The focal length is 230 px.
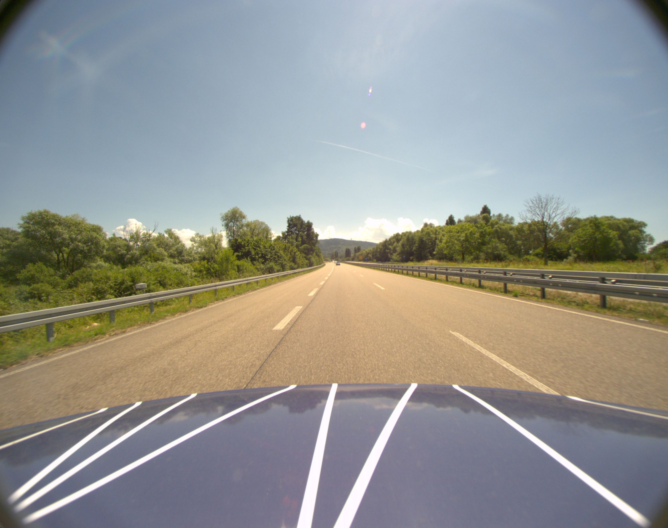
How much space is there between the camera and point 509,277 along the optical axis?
35.3ft

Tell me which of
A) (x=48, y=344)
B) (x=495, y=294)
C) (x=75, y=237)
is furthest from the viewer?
(x=75, y=237)

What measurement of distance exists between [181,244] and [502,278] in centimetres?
5174

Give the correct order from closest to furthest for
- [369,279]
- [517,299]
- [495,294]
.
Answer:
[517,299]
[495,294]
[369,279]

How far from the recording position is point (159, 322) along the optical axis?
7.01 metres

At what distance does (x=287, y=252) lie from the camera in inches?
1552

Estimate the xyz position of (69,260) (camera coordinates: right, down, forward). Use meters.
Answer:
(-48.41, -1.20, 42.81)

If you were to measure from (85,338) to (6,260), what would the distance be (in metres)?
54.0

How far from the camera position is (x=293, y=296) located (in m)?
12.5

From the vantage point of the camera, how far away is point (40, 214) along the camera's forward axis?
37.7m

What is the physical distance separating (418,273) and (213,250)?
4415 centimetres

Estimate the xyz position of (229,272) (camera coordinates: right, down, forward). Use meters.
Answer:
(-8.97, 0.50, 19.86)

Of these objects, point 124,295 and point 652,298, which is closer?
point 652,298

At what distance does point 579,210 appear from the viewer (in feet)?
94.4

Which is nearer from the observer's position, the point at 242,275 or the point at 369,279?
the point at 369,279

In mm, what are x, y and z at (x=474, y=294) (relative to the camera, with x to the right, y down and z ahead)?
(6074, 1192, 10263)

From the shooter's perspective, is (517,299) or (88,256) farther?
(88,256)

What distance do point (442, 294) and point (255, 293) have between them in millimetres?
10566

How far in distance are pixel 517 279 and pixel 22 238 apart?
66753 mm

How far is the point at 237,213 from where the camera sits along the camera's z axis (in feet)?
227

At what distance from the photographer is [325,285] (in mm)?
17807

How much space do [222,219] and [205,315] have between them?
66528 mm

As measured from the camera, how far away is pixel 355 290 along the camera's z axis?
1332cm
